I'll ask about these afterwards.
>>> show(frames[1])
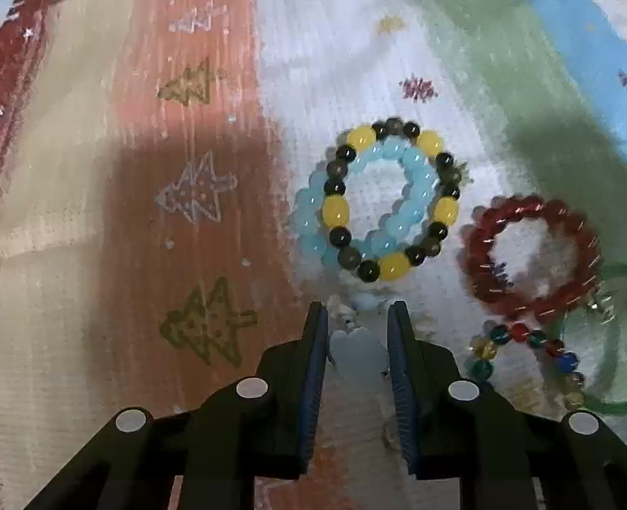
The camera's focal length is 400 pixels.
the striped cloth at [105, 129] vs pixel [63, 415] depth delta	0.054 m
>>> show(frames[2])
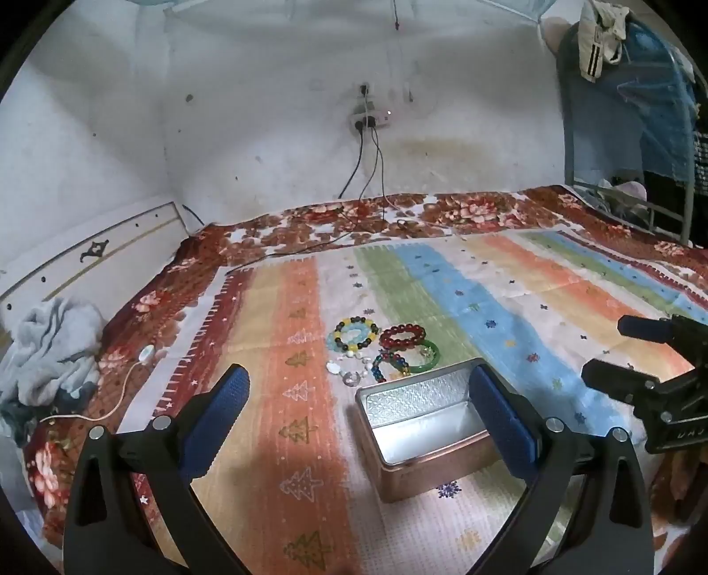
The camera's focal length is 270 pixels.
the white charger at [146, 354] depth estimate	0.387 m
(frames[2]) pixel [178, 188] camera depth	1.048 m
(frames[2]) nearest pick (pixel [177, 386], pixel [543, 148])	pixel [177, 386]
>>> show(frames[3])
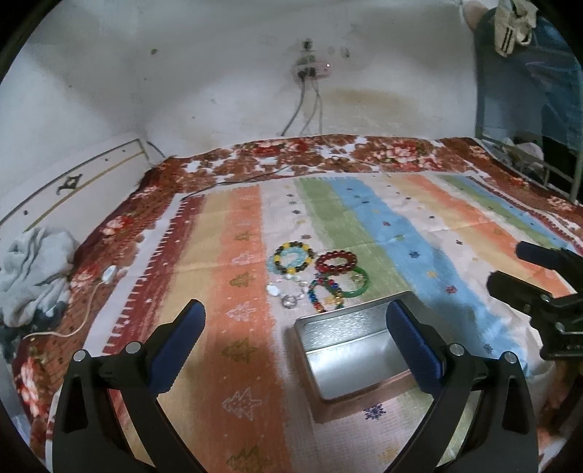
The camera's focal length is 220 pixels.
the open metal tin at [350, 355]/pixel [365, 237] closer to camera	the open metal tin at [350, 355]
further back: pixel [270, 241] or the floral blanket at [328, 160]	the floral blanket at [328, 160]
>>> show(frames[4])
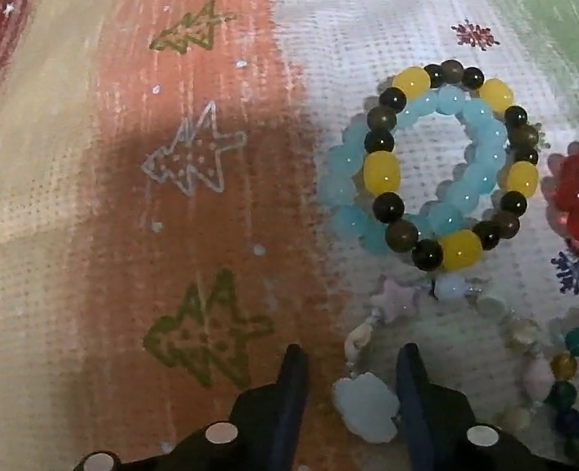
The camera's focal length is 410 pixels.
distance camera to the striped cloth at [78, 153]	0.159 m
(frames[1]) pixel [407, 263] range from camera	0.173 m
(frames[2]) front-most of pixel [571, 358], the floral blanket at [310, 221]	pixel [571, 358]
